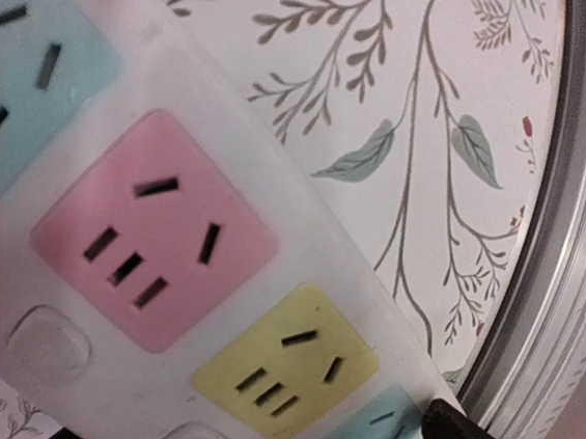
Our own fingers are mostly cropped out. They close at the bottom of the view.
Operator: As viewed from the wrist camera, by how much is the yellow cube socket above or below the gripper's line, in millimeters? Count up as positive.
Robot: +33
